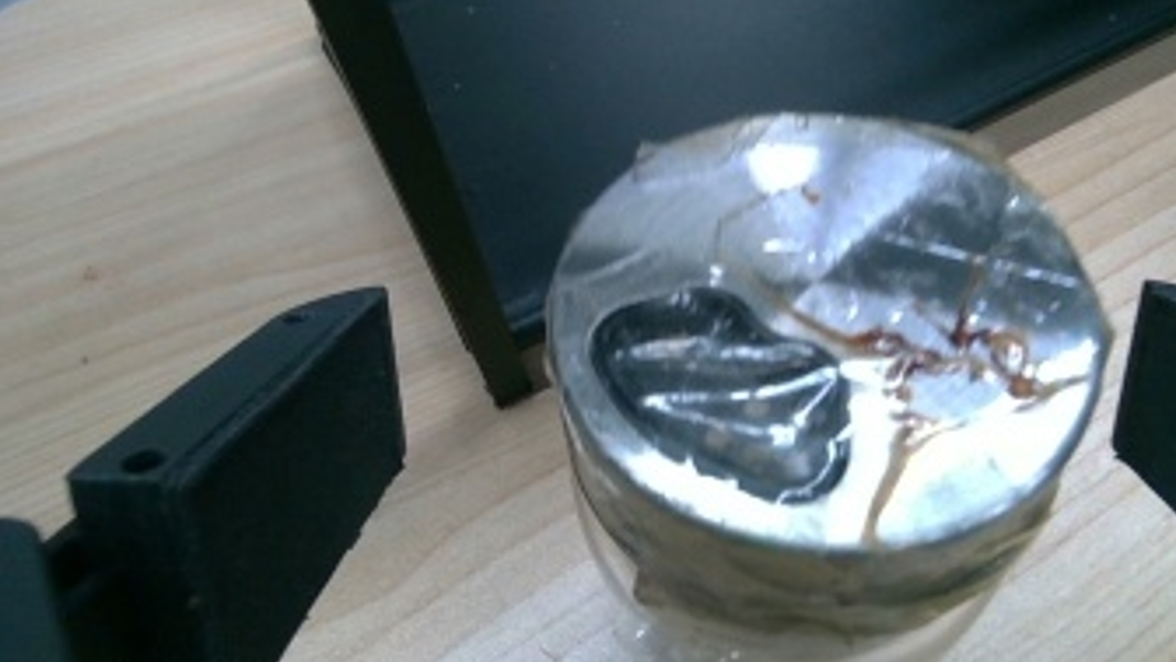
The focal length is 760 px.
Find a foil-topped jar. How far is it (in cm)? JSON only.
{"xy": [827, 331], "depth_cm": 7.4}
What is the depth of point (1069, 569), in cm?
16.0
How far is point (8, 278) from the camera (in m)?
0.231
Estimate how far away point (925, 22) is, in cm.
27.0
